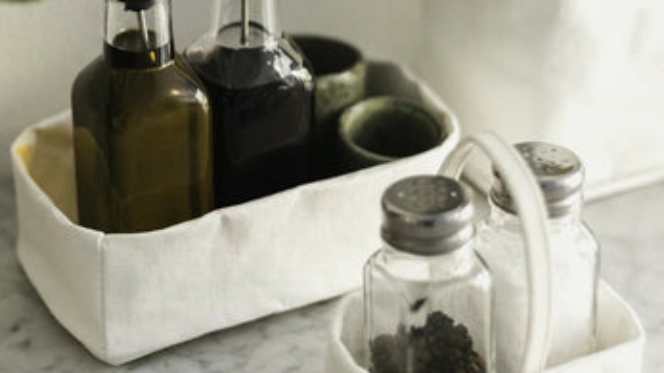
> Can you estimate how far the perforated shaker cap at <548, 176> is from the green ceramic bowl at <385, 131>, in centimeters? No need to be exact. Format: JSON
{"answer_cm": 18}
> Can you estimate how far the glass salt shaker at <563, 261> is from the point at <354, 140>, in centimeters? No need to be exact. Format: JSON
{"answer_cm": 17}
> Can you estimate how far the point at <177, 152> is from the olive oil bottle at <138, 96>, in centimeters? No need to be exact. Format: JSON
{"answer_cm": 4}
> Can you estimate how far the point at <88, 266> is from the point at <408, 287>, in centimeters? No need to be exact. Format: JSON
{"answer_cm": 16}
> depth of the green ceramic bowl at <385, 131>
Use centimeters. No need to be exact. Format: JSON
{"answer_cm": 127}
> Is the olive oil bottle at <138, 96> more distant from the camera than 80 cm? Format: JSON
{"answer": true}
